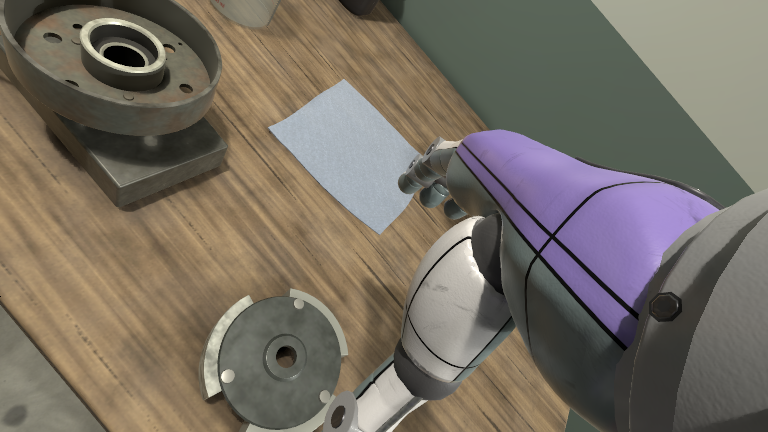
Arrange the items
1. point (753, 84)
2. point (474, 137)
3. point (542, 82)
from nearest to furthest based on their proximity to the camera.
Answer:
point (474, 137), point (753, 84), point (542, 82)

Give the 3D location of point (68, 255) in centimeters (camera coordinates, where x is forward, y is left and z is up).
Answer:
(23.4, 20.1, -2.5)

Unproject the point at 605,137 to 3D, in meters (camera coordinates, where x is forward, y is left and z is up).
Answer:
(0.557, -0.335, 0.119)

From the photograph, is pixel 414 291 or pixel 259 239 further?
pixel 259 239

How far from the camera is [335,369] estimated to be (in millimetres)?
272

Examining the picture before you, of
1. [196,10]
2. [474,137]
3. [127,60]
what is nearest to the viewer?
[474,137]

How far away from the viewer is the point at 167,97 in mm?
258

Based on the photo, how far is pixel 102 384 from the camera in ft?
0.704

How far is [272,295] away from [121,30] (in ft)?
0.700

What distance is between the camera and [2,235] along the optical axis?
0.726 ft

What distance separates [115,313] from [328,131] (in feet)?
0.870

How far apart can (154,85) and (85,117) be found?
0.173 feet

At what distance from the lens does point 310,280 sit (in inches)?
12.57

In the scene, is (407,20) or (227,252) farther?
(407,20)

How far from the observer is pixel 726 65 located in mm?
451

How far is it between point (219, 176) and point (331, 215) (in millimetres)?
107

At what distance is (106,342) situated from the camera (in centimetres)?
22.5

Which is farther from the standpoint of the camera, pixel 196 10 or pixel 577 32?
pixel 577 32

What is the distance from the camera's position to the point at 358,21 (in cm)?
57.1

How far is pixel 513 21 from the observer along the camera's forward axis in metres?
0.554

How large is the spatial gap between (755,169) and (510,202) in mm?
605

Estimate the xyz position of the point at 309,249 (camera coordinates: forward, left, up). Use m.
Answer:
(0.333, 0.067, -0.030)

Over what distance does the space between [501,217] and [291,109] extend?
36.0cm
